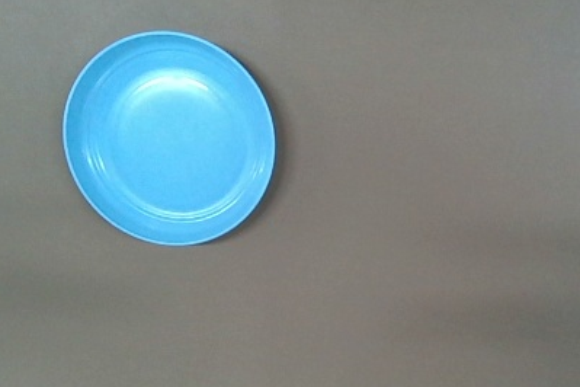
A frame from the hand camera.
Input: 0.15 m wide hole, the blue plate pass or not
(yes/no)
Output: no
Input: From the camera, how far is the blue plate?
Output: 0.535 m
